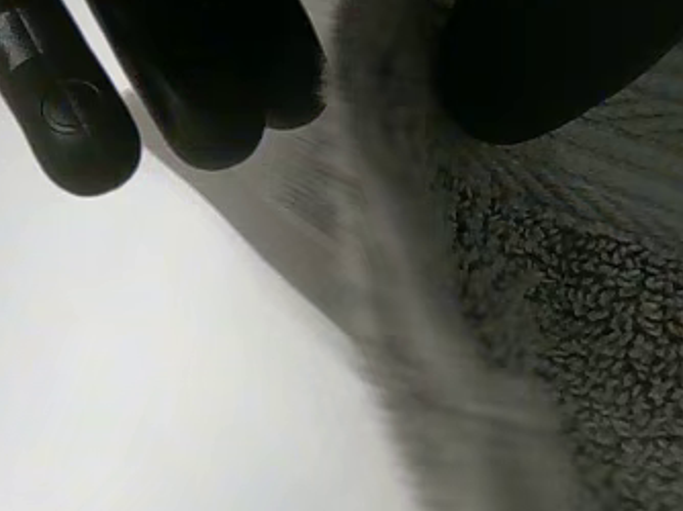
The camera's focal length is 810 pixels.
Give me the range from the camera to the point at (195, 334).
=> 27.7 centimeters
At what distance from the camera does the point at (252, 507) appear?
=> 23.4 centimeters
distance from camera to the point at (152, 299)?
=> 30.1 centimeters
